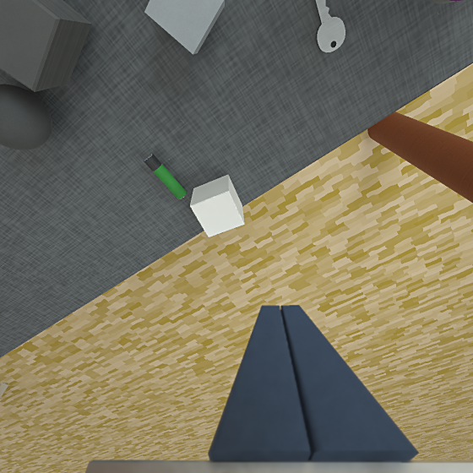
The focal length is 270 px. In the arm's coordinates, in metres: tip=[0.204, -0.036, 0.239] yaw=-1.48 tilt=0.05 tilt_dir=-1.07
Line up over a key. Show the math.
Key: at (328, 29)
Going straight down, the gripper lands at: (247, 155)
Error right in the picture: about 0.055 m
Error up in the picture: about 0.087 m
Picture right, in the arm's axes = (cos(yaw), sin(yaw)) = (cos(-1.48), sin(-1.48)) = (0.091, -0.996)
Picture up, in the arm's axes = (-sin(yaw), cos(yaw)) = (0.996, 0.091)
Move = error right * picture right + error up * picture up = 0.055 * (0.091, -0.996) + 0.087 * (0.996, 0.091) = (0.092, -0.047) m
Goal = tip + move = (0.204, -0.036) + (0.092, -0.047) = (0.296, -0.083) m
Distance to move = sqrt(0.092^2 + (-0.047)^2) = 0.103 m
Already lined up (within 0.02 m)? 0.103 >= 0.02, so no
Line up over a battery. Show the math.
Battery: at (165, 176)
Going straight down, the gripper lands at: (247, 155)
Error right in the picture: about -0.071 m
Error up in the picture: about -0.013 m
Picture right, in the arm's axes = (cos(yaw), sin(yaw)) = (cos(-1.48), sin(-1.48)) = (0.091, -0.996)
Picture up, in the arm's axes = (-sin(yaw), cos(yaw)) = (0.996, 0.091)
Move = error right * picture right + error up * picture up = -0.071 * (0.091, -0.996) + (-0.013) * (0.996, 0.091) = (-0.019, 0.070) m
Goal = tip + move = (0.204, -0.036) + (-0.019, 0.070) = (0.185, 0.034) m
Distance to move = sqrt((-0.019)^2 + 0.070^2) = 0.073 m
Already lined up (within 0.02 m)? 0.073 >= 0.02, so no
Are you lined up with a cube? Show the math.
Cube: at (217, 206)
Going straight down, the gripper lands at: (247, 155)
Error right in the picture: about -0.027 m
Error up in the picture: about -0.030 m
Picture right, in the arm's axes = (cos(yaw), sin(yaw)) = (cos(-1.48), sin(-1.48)) = (0.091, -0.996)
Picture up, in the arm's axes = (-sin(yaw), cos(yaw)) = (0.996, 0.091)
Move = error right * picture right + error up * picture up = -0.027 * (0.091, -0.996) + (-0.030) * (0.996, 0.091) = (-0.032, 0.024) m
Goal = tip + move = (0.204, -0.036) + (-0.032, 0.024) = (0.172, -0.012) m
Distance to move = sqrt((-0.032)^2 + 0.024^2) = 0.040 m
Lined up (within 0.02 m)? 0.040 >= 0.02, so no
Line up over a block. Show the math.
Block: at (40, 41)
Going straight down, the gripper lands at: (247, 155)
Error right in the picture: about -0.117 m
Error up in the picture: about 0.083 m
Picture right, in the arm's axes = (cos(yaw), sin(yaw)) = (cos(-1.48), sin(-1.48)) = (0.091, -0.996)
Picture up, in the arm's axes = (-sin(yaw), cos(yaw)) = (0.996, 0.091)
Move = error right * picture right + error up * picture up = -0.117 * (0.091, -0.996) + 0.083 * (0.996, 0.091) = (0.072, 0.124) m
Goal = tip + move = (0.204, -0.036) + (0.072, 0.124) = (0.276, 0.088) m
Distance to move = sqrt(0.072^2 + 0.124^2) = 0.143 m
Already lined up (within 0.02 m)? 0.143 >= 0.02, so no
